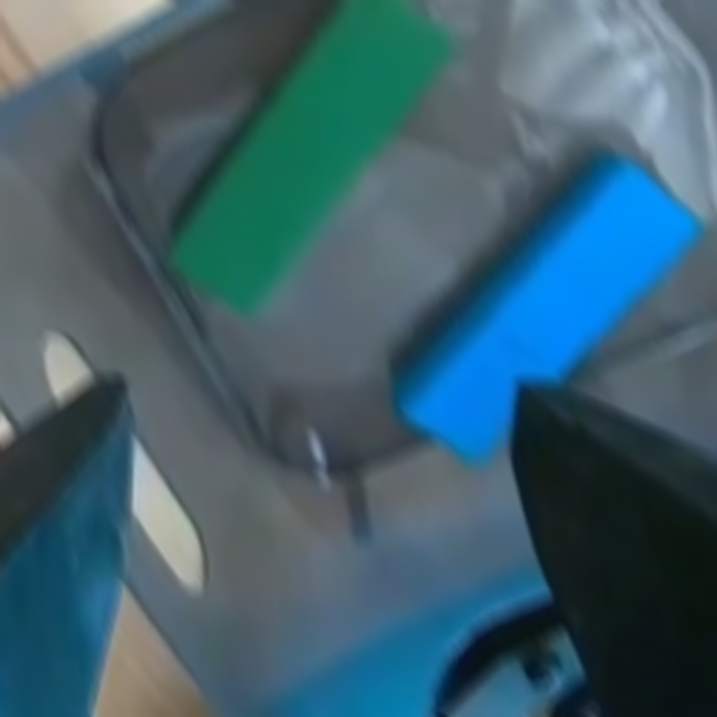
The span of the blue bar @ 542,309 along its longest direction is 7.6 cm.
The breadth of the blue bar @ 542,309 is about 2.7 cm.
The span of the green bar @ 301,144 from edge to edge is 2.7 cm.
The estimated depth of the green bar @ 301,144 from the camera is 18.9 cm.
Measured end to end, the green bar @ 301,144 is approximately 7.7 cm.
